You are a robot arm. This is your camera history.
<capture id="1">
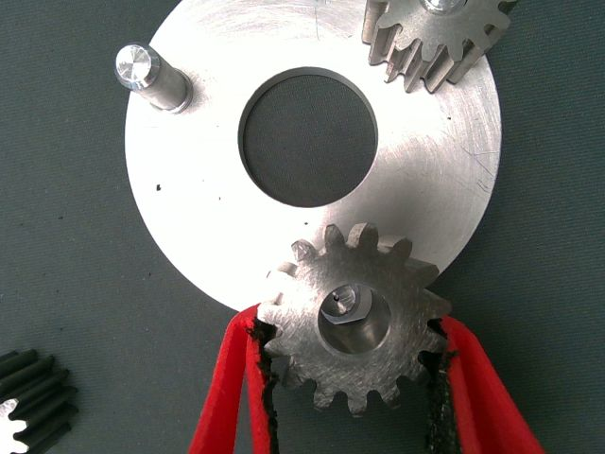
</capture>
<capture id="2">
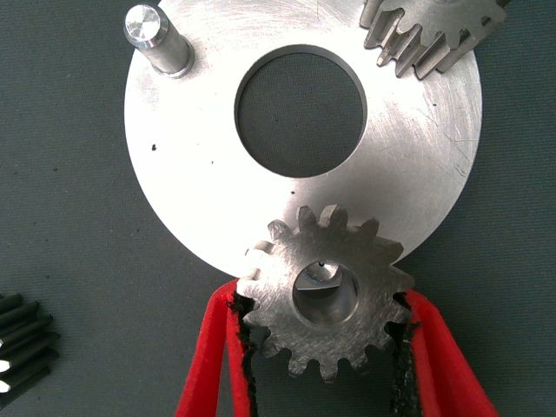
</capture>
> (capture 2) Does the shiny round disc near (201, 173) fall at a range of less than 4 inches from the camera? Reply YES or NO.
NO
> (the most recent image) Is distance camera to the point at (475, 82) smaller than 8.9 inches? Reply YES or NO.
YES
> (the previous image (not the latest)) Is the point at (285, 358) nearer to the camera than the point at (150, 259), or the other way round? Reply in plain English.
the point at (285, 358)
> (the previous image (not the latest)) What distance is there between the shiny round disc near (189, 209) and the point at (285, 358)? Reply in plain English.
The distance is about 3.0 inches.
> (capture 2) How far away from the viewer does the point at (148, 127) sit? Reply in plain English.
About 5.1 inches.
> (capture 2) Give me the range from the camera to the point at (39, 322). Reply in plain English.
Looks like 5.3 inches.
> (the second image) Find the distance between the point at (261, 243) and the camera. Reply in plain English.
The point at (261, 243) sits about 3.3 inches away.
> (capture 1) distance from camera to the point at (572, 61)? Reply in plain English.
Roughly 5.2 inches.
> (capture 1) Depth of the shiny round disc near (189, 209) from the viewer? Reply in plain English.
It's about 5.3 inches away.
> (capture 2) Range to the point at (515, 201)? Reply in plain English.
5.3 inches.
